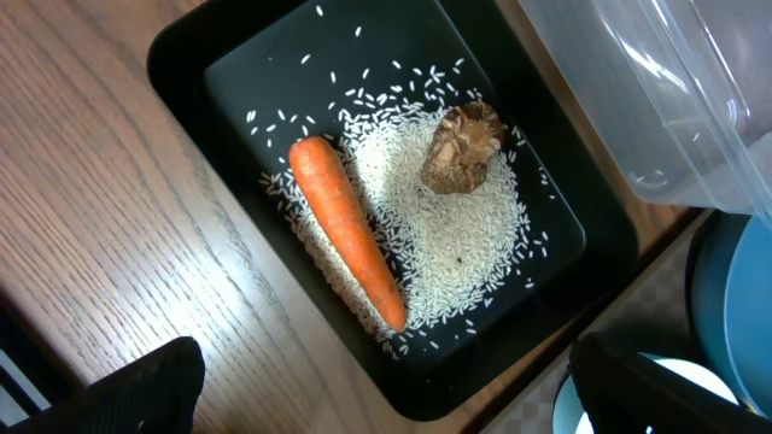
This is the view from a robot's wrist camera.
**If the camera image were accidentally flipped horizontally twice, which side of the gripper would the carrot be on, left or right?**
left

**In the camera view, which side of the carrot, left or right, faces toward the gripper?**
right

